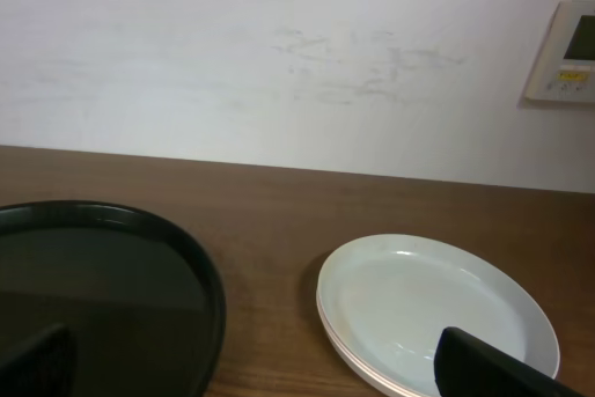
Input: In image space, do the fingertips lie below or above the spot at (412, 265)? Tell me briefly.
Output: In the photo, the fingertips are below the spot at (412, 265).
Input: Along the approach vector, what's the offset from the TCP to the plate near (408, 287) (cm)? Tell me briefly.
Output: It's 22.8 cm.
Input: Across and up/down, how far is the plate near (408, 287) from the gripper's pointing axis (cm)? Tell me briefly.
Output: You'd move 14.9 cm right and 15.1 cm down.
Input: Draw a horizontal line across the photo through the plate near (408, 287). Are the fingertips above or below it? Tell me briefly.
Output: The fingertips appear below the plate near (408, 287) in the photo.
